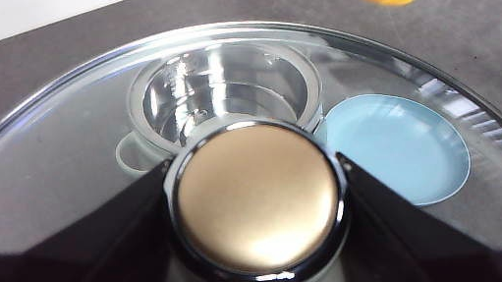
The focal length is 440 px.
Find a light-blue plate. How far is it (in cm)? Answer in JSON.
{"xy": [396, 146], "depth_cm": 62.1}
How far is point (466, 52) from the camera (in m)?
0.772
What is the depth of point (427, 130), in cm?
64.0
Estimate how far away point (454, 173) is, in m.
0.581
